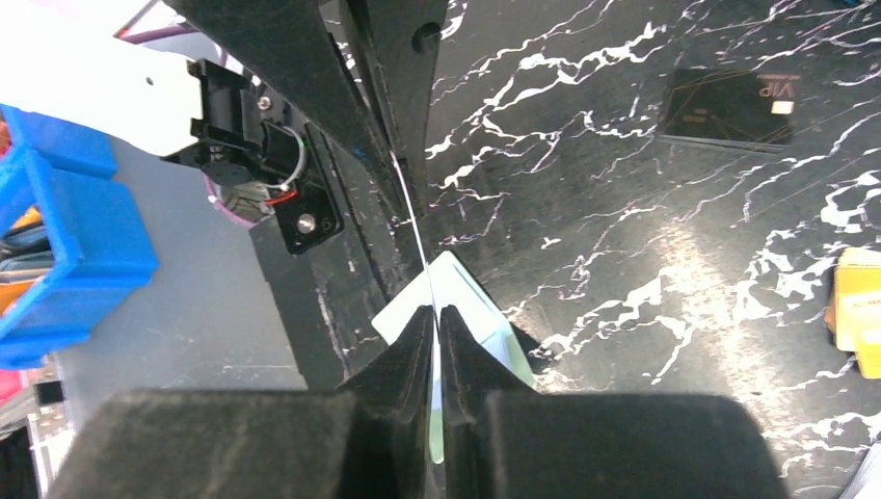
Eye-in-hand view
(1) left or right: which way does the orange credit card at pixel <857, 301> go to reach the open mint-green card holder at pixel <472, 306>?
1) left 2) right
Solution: 1
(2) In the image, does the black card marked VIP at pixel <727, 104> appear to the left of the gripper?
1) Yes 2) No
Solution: 2
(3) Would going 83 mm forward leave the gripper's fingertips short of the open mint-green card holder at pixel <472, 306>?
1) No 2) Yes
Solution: 2
